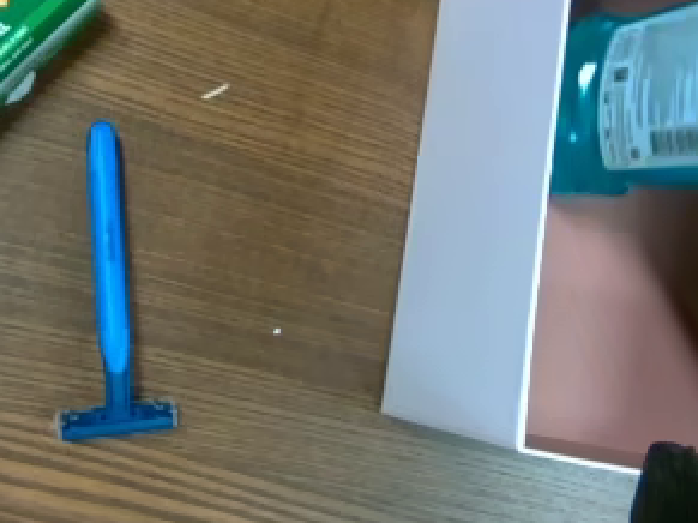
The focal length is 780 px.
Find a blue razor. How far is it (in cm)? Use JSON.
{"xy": [128, 416], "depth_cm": 27.7}
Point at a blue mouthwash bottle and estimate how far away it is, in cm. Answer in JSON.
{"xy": [677, 116], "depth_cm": 26.4}
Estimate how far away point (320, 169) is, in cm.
32.2
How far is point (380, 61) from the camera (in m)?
0.337
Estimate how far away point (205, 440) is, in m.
0.293
